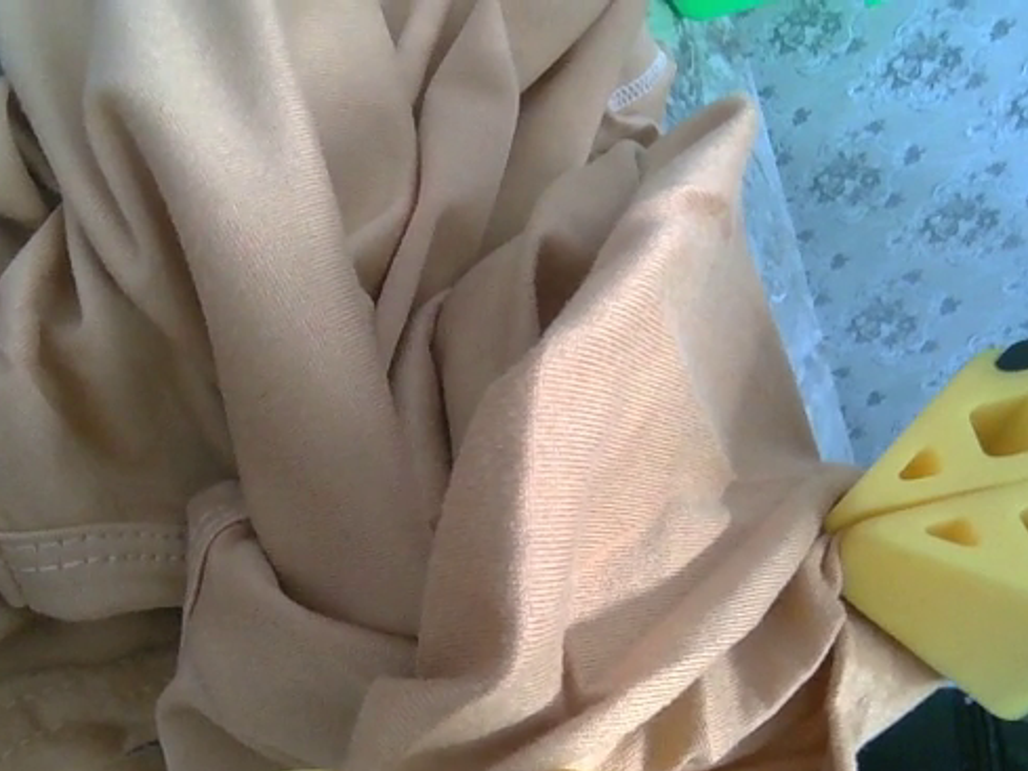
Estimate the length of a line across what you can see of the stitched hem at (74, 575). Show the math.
Actual size ≈ 1.4 cm
Opposite edges: (73, 527), (75, 620)
Size in the image = √((75 − 73)² + (620 − 527)²) = 93 px
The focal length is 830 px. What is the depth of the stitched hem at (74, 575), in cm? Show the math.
Distance from the camera = focal length × actual size / size in the image = 830 × 1.4 / 93 = 12.5 cm
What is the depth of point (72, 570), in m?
0.117
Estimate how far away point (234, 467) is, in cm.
12.0
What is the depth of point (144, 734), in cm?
13.6
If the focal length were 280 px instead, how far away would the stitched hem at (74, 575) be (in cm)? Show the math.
Distance from the camera = focal length × actual size / size in the image = 280 × 1.4 / 93 = 4.2 cm
